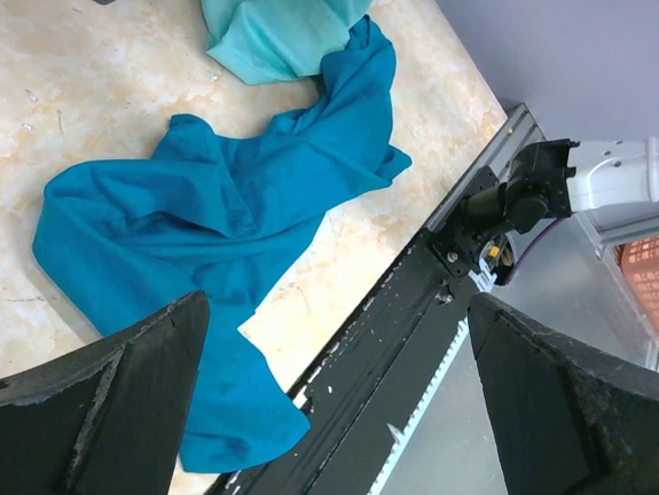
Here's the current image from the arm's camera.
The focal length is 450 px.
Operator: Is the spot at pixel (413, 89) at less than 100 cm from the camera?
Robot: Yes
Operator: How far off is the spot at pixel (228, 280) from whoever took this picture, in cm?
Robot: Roughly 37.6 cm
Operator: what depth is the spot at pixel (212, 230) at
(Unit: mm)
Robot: Roughly 361 mm
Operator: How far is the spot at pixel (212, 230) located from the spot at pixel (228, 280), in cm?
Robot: Roughly 4.5 cm
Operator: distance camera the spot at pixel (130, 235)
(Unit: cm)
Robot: Roughly 33.4 cm
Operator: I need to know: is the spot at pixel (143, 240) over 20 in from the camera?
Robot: No
